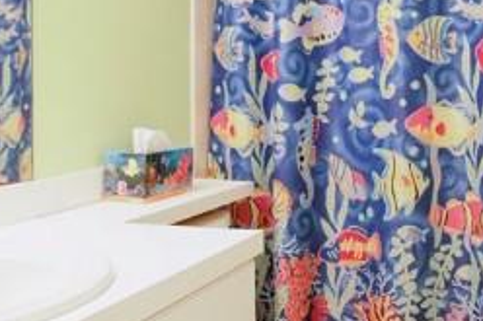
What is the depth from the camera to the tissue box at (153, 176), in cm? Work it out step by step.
Edge pixels: (102, 177), (193, 170)
Actual span across the view ≈ 22.2 cm
Apparent span = √((193 - 102)² + (177 - 170)²) = 91 px
Focal length ≈ 690 px
Distance = focal length · actual span / apparent span = 690 · 22.2 / 91 = 168.3 cm
